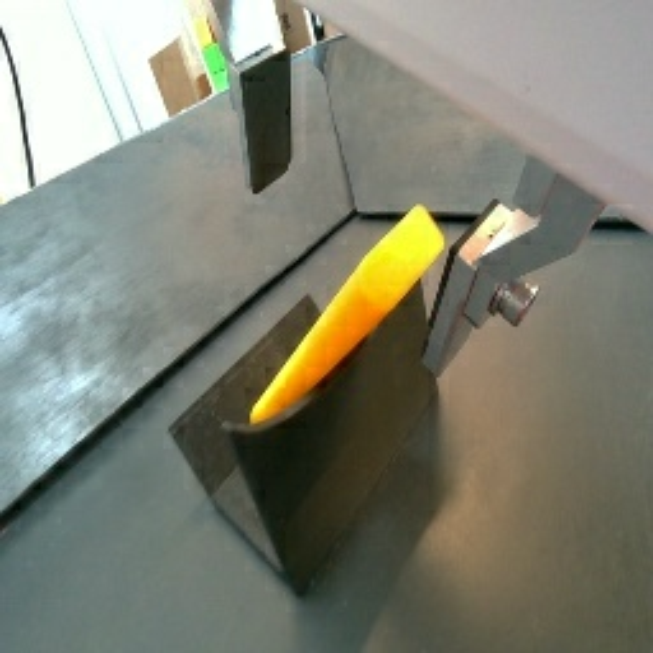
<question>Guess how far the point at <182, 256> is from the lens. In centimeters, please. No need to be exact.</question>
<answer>40</answer>
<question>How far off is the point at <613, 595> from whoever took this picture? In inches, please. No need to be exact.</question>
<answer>5</answer>
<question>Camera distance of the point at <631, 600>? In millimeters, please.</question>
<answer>137</answer>
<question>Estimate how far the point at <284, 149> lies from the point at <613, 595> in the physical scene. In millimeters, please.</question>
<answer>179</answer>
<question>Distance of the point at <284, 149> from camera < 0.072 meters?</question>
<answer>no</answer>
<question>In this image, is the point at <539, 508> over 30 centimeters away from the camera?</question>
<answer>no</answer>
